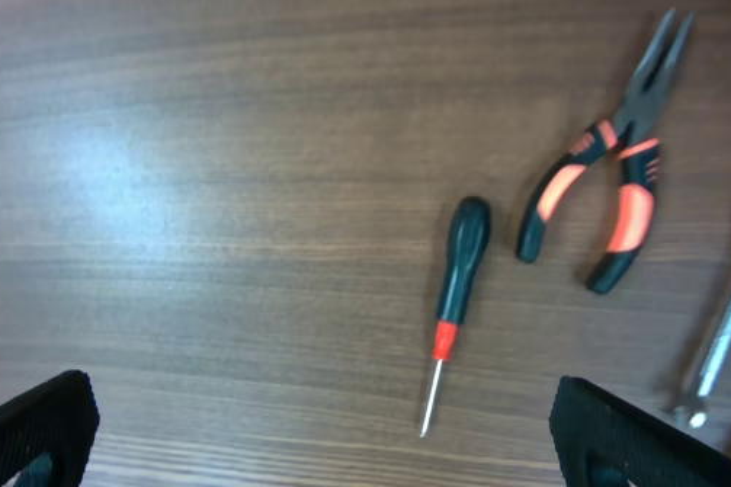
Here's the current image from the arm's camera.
[request] 27cm forward along the gripper axis — would that still leave it short of the pliers? True or false?
[reply] False.
[request] what in-plane offset gets the end effector aligned with the pliers in the wrist cam view
In centimetres, please.
[reply] The move is 16.8cm right and 0.6cm up.
